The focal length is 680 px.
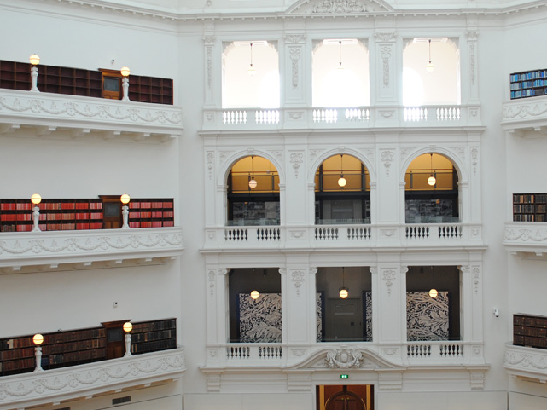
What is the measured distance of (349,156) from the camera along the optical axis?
20.9m

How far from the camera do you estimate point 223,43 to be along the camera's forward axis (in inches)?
741

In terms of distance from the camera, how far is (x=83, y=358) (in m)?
17.4

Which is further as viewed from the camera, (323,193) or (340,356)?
(323,193)

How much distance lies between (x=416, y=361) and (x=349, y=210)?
5267mm

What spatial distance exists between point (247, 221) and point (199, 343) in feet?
14.3

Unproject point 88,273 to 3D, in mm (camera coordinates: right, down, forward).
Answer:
(-4638, 1721, 17575)

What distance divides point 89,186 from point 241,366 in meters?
6.16

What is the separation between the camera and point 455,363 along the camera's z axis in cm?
1768

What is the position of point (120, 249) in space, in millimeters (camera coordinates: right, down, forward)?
(-3767, 1102, 17246)

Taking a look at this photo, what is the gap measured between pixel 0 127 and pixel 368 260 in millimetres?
9644

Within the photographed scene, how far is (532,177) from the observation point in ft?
57.2

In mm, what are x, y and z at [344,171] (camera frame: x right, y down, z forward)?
(2230, -1041, 21100)

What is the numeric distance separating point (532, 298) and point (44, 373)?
12.2m

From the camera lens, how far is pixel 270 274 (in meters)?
20.6

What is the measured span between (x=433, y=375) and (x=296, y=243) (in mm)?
5096

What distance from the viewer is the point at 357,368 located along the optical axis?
702 inches

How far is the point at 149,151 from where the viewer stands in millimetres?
18364

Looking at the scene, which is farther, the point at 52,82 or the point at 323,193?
the point at 323,193

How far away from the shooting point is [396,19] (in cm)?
1814

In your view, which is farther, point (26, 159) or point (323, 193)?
point (323, 193)
